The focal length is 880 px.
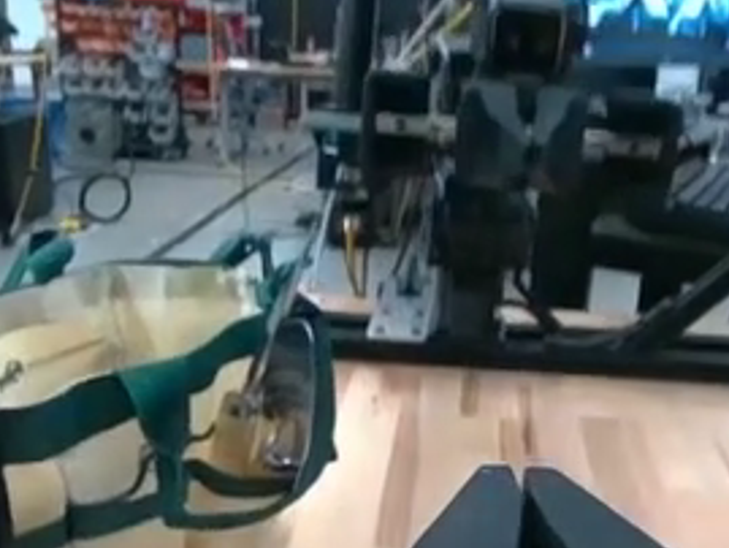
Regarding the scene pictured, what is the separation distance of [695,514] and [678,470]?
0.06 meters

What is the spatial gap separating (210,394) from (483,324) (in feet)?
1.42

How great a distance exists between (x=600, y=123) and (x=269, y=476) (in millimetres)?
314

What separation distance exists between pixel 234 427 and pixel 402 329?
43.2 cm

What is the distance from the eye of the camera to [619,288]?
1023 mm

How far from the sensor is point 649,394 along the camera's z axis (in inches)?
26.48

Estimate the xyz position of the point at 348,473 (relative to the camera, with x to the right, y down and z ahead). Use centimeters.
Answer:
(-0.9, 12.4, 54.2)

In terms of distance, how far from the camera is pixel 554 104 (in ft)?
1.62

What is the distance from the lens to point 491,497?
9.3 cm

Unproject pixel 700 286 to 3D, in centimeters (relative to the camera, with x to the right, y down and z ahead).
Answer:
(27.2, 1.0, 68.8)

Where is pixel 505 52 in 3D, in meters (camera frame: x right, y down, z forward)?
(0.084, -0.128, 0.519)

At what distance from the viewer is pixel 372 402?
651mm

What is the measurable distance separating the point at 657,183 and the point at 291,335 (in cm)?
29.6

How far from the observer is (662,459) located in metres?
0.57

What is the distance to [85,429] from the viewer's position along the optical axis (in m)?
0.29

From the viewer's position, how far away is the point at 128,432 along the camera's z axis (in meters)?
0.31

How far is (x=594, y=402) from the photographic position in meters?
0.66
